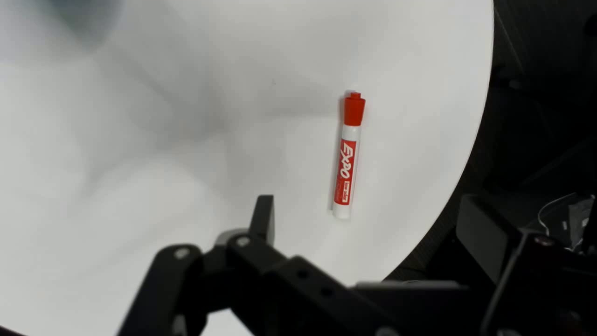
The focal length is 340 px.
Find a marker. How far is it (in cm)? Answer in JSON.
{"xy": [353, 101], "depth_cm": 30.0}
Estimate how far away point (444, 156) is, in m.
0.343
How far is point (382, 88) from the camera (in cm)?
31.0
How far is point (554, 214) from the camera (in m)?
1.258
